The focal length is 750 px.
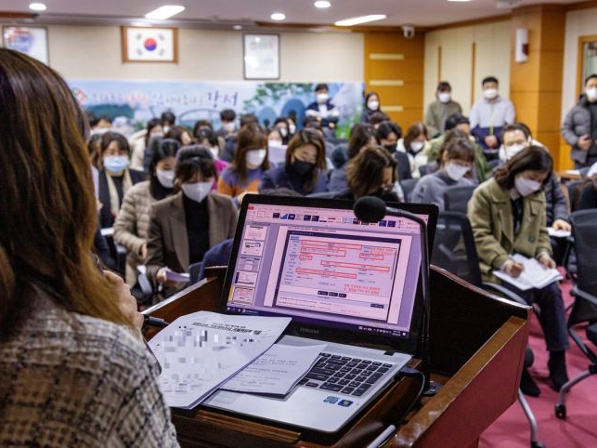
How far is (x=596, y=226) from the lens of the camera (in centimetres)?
352

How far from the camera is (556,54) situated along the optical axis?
10648 millimetres

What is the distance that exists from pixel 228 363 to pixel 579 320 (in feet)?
8.10

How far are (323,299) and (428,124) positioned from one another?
10742mm

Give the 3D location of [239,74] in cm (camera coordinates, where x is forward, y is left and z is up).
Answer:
(1261, 100, 251)

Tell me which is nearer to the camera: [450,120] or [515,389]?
[515,389]

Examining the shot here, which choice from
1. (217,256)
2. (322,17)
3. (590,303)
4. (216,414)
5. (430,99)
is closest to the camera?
(216,414)

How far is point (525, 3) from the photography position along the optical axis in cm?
1034

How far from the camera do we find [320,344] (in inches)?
61.3

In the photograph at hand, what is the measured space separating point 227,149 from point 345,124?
569 cm

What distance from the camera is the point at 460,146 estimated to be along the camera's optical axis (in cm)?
515

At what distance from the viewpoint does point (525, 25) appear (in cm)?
1078

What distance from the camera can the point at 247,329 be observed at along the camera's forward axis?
5.18 feet

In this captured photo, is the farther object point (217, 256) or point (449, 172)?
point (449, 172)

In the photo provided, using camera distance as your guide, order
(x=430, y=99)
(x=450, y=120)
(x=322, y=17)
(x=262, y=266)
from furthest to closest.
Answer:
(x=430, y=99) → (x=322, y=17) → (x=450, y=120) → (x=262, y=266)

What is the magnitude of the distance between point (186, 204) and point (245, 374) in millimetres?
2679

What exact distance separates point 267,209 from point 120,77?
10.7m

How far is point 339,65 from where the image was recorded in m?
13.3

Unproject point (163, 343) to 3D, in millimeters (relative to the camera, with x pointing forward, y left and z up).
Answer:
(1528, 275, -243)

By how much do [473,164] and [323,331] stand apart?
3916 mm

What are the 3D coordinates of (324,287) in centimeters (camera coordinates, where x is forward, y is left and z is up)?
(162, -6, -14)

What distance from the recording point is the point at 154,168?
4719 mm

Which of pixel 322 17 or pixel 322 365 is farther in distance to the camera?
pixel 322 17
